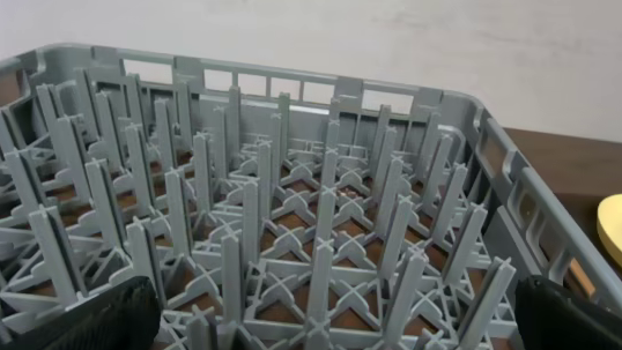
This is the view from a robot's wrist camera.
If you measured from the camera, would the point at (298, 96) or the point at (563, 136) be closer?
Of the two, the point at (298, 96) and the point at (563, 136), the one nearest the camera is the point at (298, 96).
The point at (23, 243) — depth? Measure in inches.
The point at (23, 243) lies at roughly 11.8 inches from the camera.
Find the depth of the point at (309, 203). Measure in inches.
The camera is separated from the point at (309, 203) by 14.9 inches.
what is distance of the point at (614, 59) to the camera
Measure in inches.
The point at (614, 59) is at a depth of 21.2 inches.
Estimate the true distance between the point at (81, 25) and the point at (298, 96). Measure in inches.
The point at (81, 25) and the point at (298, 96) are 14.8 inches apart.
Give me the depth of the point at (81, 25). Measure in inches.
From the lens, the point at (81, 25) is about 22.7 inches away.
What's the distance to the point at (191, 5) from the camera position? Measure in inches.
The point at (191, 5) is at a depth of 21.5 inches.
